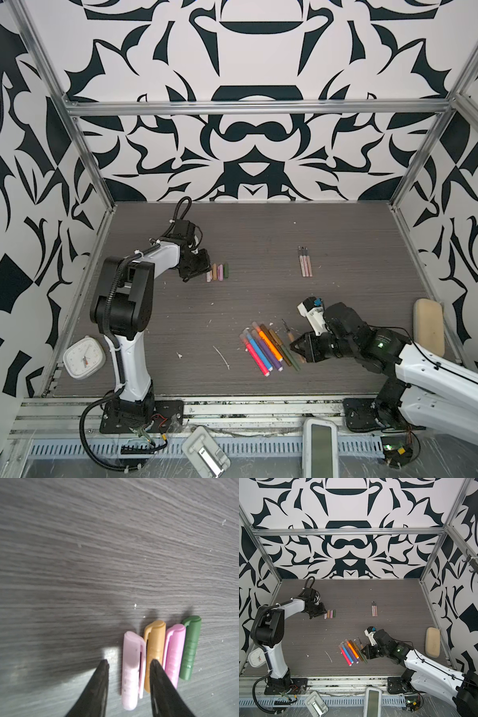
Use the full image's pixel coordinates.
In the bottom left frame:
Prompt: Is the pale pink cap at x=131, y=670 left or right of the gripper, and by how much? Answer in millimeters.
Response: 3 mm to the right

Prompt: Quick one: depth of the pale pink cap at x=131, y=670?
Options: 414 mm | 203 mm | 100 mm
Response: 100 mm

